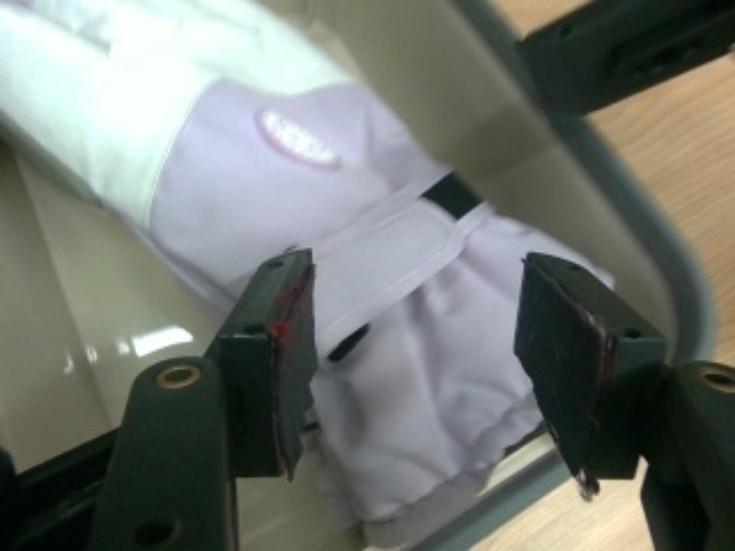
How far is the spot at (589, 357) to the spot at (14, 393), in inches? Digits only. 5.4
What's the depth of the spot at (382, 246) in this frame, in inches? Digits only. 5.7
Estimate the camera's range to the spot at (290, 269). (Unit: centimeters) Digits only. 9.3
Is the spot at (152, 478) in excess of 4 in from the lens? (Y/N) N.
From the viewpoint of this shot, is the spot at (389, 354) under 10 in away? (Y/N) Y.
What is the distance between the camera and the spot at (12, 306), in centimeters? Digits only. 15.0
